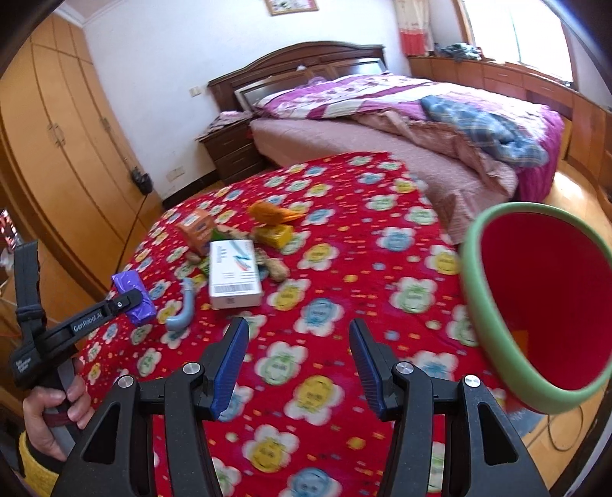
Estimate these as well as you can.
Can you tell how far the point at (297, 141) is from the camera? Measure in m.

1.058 meters.

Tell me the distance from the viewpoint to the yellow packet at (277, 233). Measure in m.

0.276 meters.

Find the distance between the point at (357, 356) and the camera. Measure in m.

0.097 meters.

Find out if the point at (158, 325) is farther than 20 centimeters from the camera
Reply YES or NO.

YES.

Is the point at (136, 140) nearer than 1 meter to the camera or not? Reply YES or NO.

NO.

